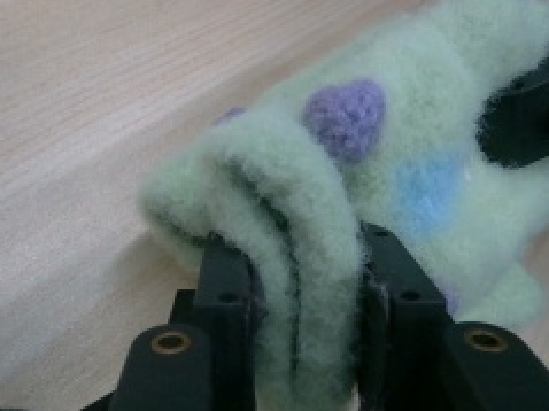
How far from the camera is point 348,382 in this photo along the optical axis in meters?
0.084

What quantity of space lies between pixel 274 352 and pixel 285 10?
136mm

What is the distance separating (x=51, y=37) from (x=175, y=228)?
0.242 ft

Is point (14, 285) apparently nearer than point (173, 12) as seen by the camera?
Yes

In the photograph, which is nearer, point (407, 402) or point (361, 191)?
point (407, 402)

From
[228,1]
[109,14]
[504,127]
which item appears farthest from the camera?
[228,1]

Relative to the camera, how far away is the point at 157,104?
0.140 m

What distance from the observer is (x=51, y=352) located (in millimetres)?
100

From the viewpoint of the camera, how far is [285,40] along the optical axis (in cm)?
17.5

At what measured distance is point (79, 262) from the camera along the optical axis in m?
0.111

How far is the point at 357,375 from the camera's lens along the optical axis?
85 mm

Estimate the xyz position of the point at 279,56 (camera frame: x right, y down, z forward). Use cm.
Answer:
(0.1, -5.0, 17.0)

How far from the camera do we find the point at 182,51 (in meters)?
0.153

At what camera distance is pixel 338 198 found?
0.085 m

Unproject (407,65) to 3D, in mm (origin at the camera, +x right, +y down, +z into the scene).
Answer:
(25, -27, 98)

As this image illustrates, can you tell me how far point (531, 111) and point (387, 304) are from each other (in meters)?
0.059

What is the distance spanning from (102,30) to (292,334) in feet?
0.348

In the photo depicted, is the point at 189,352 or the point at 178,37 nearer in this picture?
the point at 189,352

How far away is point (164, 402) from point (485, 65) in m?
0.088

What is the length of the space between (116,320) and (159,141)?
50 millimetres

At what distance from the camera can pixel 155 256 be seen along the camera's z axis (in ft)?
0.389

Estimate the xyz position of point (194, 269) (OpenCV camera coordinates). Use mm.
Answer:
(-17, 14, 106)

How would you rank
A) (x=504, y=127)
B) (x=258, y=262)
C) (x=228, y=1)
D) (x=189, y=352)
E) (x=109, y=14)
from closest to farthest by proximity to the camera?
(x=189, y=352), (x=258, y=262), (x=504, y=127), (x=109, y=14), (x=228, y=1)
